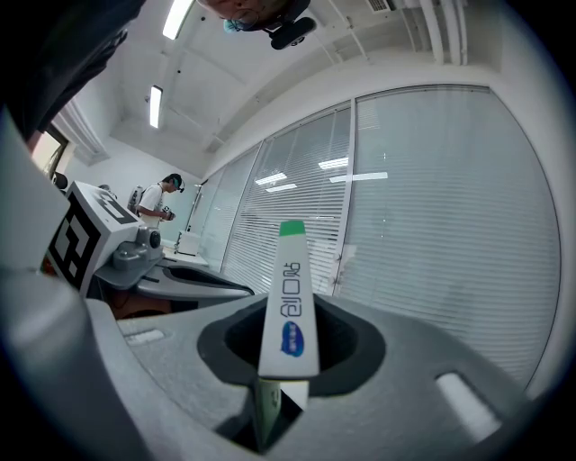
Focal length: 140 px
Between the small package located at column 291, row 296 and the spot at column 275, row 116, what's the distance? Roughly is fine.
6 feet.
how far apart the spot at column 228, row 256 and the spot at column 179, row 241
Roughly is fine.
3 feet.
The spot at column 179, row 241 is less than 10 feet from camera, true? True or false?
True.
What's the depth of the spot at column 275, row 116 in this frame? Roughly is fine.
5 feet.
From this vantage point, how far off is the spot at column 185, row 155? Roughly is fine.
9 feet.
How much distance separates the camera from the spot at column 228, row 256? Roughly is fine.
4 feet.
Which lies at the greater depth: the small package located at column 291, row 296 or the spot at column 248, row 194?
The spot at column 248, row 194.
